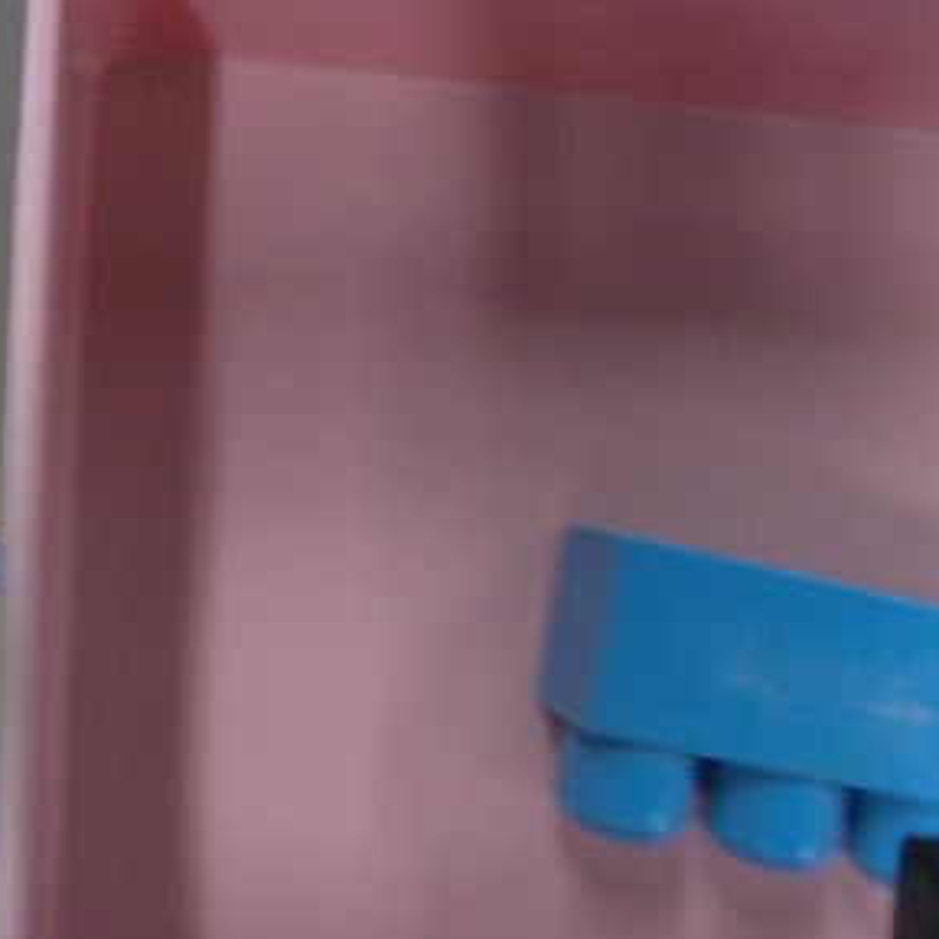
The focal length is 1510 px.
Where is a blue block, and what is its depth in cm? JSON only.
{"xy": [865, 718], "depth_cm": 29.4}
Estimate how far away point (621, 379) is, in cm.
32.7
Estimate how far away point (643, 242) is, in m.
0.33
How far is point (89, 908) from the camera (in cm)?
29.6
